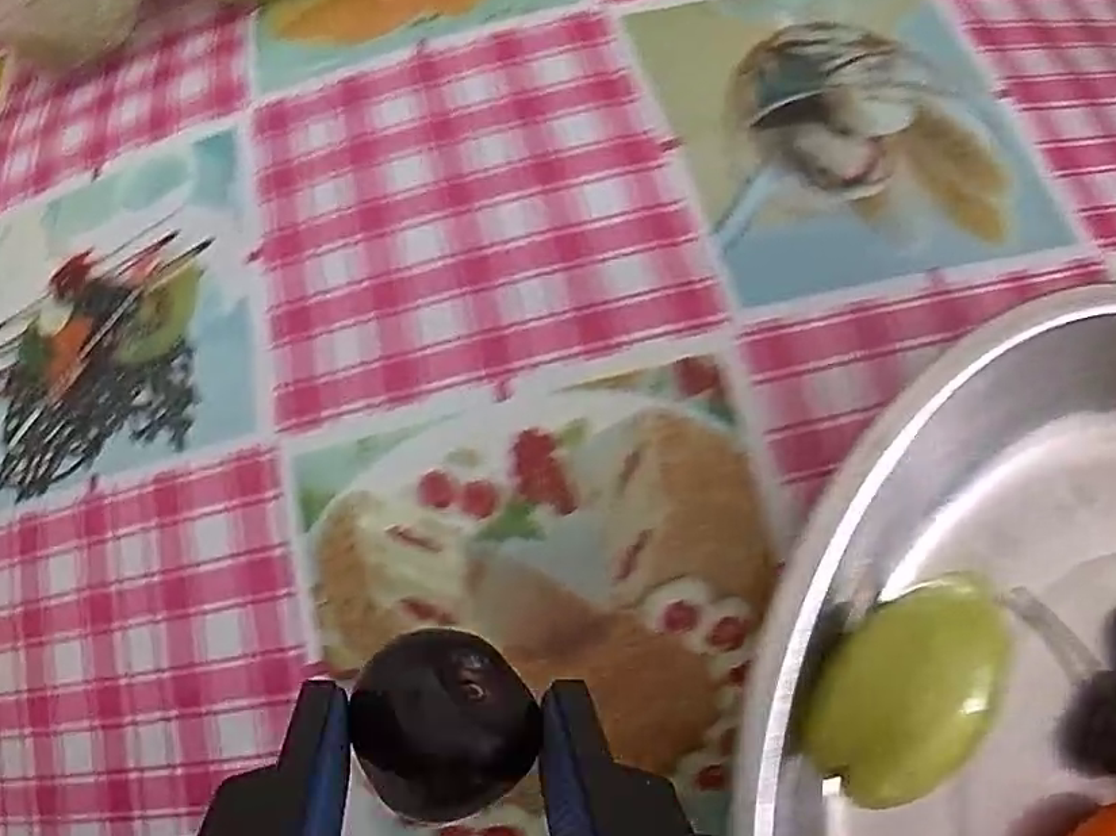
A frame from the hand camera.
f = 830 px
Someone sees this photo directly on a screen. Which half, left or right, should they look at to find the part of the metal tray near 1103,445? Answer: right
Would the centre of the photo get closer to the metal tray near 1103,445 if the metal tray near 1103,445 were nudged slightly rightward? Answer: no
